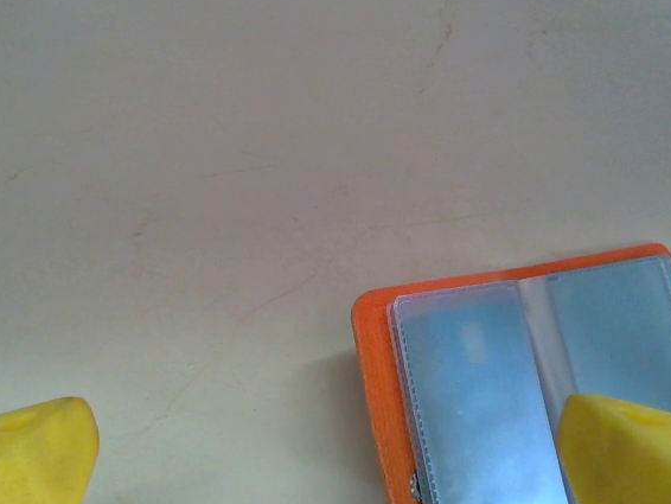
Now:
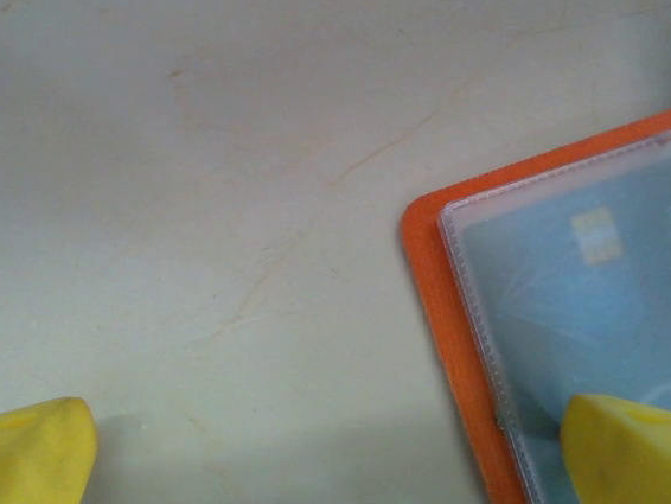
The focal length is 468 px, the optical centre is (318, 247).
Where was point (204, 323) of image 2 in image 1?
[137, 419]
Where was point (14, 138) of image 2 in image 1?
[4, 271]
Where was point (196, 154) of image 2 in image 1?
[144, 293]
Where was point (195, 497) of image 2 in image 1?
out of view
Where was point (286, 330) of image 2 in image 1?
[200, 426]
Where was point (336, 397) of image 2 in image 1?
[233, 479]
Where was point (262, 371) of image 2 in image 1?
[179, 458]
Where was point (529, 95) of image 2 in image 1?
[376, 267]
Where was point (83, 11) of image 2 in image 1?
[72, 185]
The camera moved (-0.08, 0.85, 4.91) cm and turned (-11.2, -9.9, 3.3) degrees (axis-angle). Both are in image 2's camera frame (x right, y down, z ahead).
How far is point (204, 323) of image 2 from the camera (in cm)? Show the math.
In image 1: (137, 419)
Lens distortion: small
With the camera's turn undone = (137, 419) rotated by (11.2, 9.9, -3.3) degrees = (238, 322)
Parallax in x = 238 - 204 = 34 px
Pixels from centre = 238 - 318 = -80 px
Depth = (focal length · move right - pixels from centre · move ahead) / parallax = (468 · (-0.08) - (-80) · 4.91) / 34 = (-37.44 - (-392.8)) / 34 = 355.36 / 34 = 10.5 cm
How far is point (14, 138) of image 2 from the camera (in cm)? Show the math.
In image 1: (4, 271)
Lens distortion: small
With the camera's turn undone = (4, 271) rotated by (11.2, 9.9, -3.3) degrees = (108, 195)
Parallax in x = 108 - 14 = 94 px
Pixels from centre = 108 - 318 = -210 px
Depth = (focal length · move right - pixels from centre · move ahead) / parallax = (468 · (-0.08) - (-210) · 4.91) / 94 = (-37.44 - (-1031.1)) / 94 = 993.66 / 94 = 10.6 cm
